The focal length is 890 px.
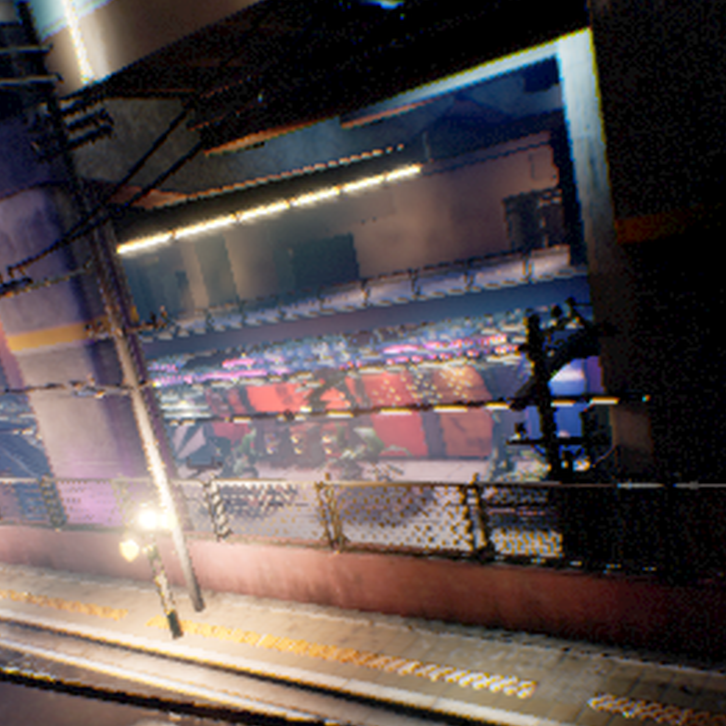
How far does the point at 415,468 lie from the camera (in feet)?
132

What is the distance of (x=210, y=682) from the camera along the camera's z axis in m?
12.9

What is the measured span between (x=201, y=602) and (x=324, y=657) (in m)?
3.34

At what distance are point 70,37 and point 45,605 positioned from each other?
11.0 meters

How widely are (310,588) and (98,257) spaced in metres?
6.34

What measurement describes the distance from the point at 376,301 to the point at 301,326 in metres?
8.26

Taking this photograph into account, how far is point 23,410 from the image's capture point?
5108 centimetres

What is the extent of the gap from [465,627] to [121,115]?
41.0 feet

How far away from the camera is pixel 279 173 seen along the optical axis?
74.7 ft

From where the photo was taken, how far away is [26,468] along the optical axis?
48096mm

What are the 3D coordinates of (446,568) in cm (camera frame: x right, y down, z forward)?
(112, 299, 1275)

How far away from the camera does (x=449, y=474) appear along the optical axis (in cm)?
3860

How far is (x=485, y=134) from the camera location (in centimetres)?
3466

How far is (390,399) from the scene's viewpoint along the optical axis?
41.1m

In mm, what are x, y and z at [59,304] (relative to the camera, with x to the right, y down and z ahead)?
(-6476, -1191, 18390)

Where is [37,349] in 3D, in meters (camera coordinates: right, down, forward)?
(-7.36, -0.28, 19.30)

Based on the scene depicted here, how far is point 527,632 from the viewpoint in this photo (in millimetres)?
12297

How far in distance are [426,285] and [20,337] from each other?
3608 cm
